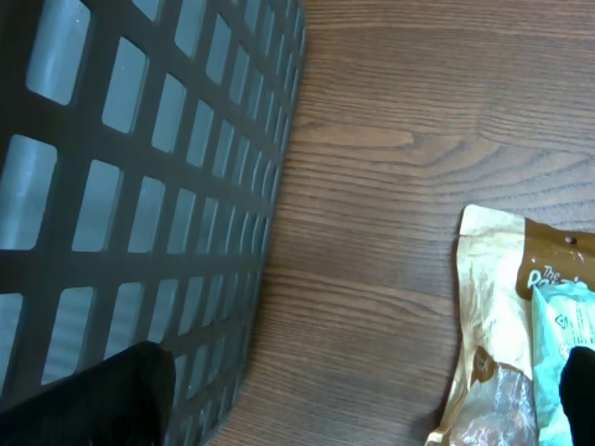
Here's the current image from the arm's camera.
Input: If this picture were projected onto a screen, which side would the snack pouch located at column 520, row 255 be on for the audience in front: left or right?
Output: Right
Input: If the robot was trying to centre the teal packet located at column 583, row 317, did its aim overshoot to the left?
Output: Yes
Input: Would swinging the camera right bring the snack pouch located at column 520, row 255 closer to the middle of the image?
Output: Yes
